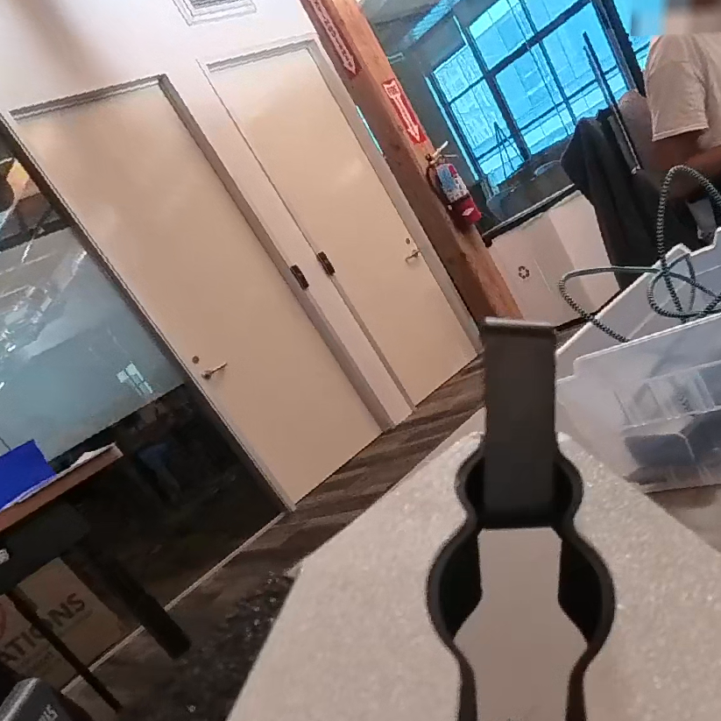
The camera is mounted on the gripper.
camera-nearest of the flat dark grey USB hub at <520, 389> and the surface at <192, 379>: the flat dark grey USB hub at <520, 389>
the surface at <701, 194> camera distance: 1.84 m
the surface at <466, 205> depth estimate: 3.81 m
closest to lens, the surface at <431, 414> or the surface at <249, 645>: the surface at <249, 645>
